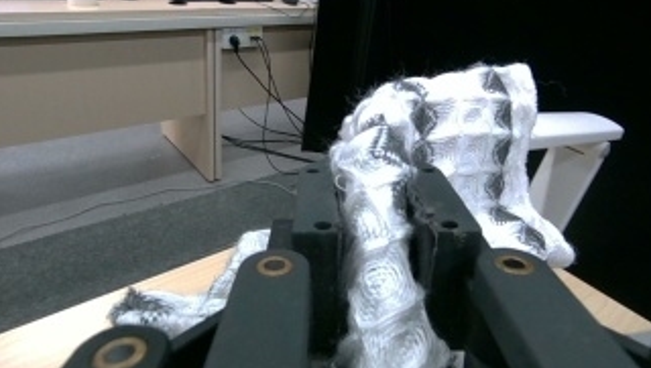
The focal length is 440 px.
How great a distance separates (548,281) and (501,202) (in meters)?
0.058

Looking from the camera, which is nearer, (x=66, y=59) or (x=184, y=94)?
(x=66, y=59)

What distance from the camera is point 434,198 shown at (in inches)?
3.47

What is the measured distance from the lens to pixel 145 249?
152.9 cm

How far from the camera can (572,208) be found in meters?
0.345

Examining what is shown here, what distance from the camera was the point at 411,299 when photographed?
0.083 metres

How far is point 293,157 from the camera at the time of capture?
2.197 metres

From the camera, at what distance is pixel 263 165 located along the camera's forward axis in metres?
2.112

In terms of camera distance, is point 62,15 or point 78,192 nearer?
point 62,15

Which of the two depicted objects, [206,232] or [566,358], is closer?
[566,358]

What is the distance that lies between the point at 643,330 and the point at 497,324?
64.4cm

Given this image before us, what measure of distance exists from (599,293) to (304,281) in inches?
26.73

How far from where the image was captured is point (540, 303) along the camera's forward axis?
0.063 metres

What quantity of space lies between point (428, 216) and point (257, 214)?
170.5 cm

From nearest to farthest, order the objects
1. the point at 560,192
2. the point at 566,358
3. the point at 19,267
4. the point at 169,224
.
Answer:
the point at 566,358 < the point at 560,192 < the point at 19,267 < the point at 169,224

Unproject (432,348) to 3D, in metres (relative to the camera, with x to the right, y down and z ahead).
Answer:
(0.020, 0.031, 0.083)

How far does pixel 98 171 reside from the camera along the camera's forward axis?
1.923 meters

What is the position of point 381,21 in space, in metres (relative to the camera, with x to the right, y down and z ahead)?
(0.195, -0.567, 1.506)

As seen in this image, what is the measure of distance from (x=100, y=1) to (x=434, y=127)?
1644 mm

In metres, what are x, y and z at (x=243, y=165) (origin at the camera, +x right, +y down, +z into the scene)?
(-0.390, -0.089, 2.093)

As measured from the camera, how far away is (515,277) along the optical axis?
68 millimetres

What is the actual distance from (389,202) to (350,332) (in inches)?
1.06

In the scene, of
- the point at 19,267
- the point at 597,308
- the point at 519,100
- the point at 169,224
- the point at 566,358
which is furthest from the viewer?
the point at 169,224
